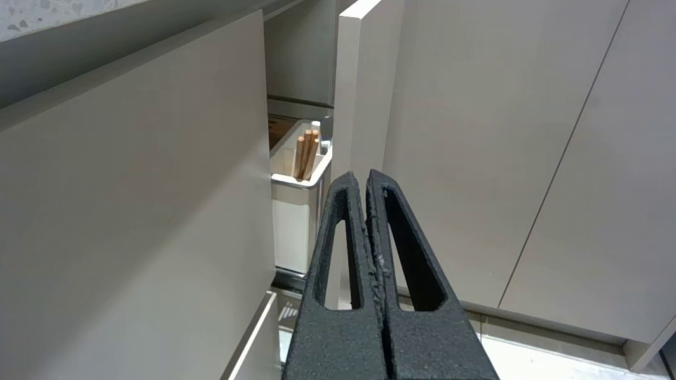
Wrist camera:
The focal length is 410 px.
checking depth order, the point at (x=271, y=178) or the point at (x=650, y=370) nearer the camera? point at (x=271, y=178)
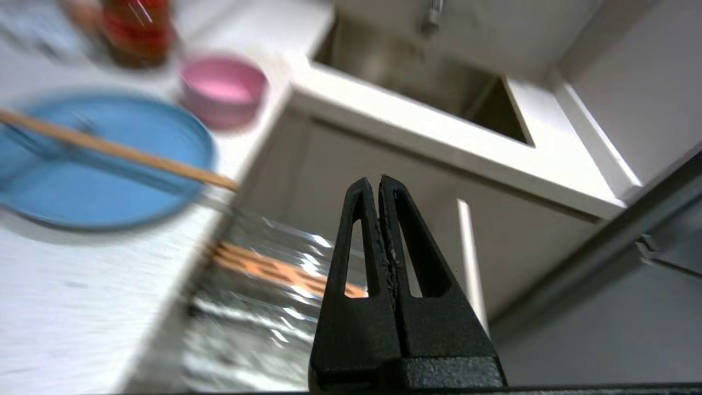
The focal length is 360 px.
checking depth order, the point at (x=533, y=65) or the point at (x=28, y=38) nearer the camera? point at (x=28, y=38)
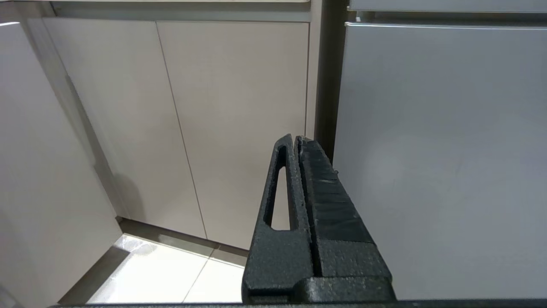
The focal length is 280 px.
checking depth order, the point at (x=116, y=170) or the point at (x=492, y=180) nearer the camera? point at (x=492, y=180)
